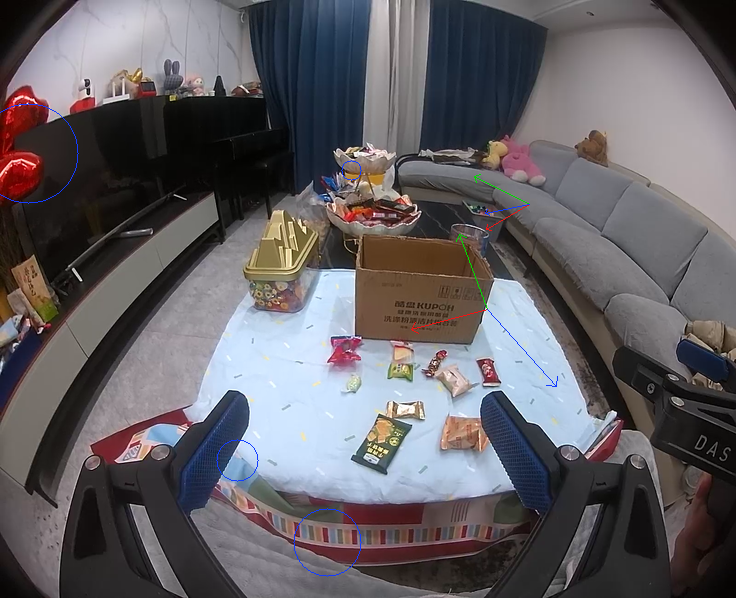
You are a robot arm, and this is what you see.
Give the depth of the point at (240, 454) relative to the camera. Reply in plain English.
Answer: The point at (240, 454) lies at roughly 34.3 cm from the camera.
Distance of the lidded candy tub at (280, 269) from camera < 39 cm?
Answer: No
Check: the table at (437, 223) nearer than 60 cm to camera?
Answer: No
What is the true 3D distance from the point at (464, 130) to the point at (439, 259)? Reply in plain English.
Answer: A string stretched from the point at (464, 130) to the point at (439, 259) would measure 262.6 cm.
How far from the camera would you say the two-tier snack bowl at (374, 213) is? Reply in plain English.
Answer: The depth of the two-tier snack bowl at (374, 213) is 75.5 cm.
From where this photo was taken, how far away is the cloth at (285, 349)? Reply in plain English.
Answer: From the viewpoint of this photo, the cloth at (285, 349) is 51.2 cm away.
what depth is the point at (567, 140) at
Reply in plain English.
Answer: The point at (567, 140) is at a depth of 180.4 cm.
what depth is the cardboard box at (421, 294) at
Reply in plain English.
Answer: The scene depth at the cardboard box at (421, 294) is 46.4 cm.
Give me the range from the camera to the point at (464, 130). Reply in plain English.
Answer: From the lens, the point at (464, 130) is about 233.0 cm away.
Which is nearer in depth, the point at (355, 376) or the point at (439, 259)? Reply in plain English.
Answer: The point at (355, 376) and the point at (439, 259) differ in depth, and the closer of them is the point at (355, 376).
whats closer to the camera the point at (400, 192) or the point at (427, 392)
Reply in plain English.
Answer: In this photo, of the point at (400, 192) and the point at (427, 392), the one closer to the camera is the point at (427, 392).
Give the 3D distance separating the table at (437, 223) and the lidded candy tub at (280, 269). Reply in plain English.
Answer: The straight-line distance between the table at (437, 223) and the lidded candy tub at (280, 269) is 73.0 cm.
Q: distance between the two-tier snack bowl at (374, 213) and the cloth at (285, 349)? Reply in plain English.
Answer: The Euclidean distance from the two-tier snack bowl at (374, 213) to the cloth at (285, 349) measures 45.5 cm.
